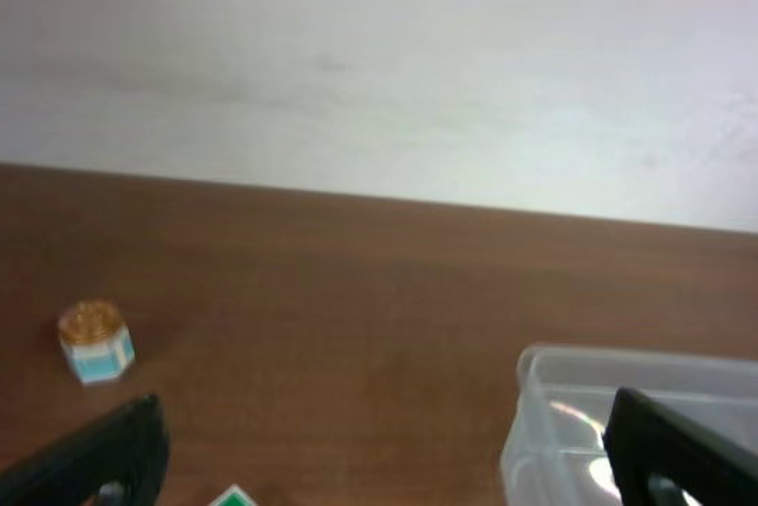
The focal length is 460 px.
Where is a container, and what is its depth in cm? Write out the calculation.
Location: (96, 339)
Endpoints: (79, 302), (113, 380)
Size in pixels = sqrt((113 - 79)^2 + (380 - 302)^2) = 85 px
Physical size ≈ 6.3 cm
Distance from the camera = focal length * physical size / size in pixels = 460 * 6.3 / 85 = 34.1 cm
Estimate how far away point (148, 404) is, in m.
0.089
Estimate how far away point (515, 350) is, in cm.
42.8
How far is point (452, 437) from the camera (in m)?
0.343
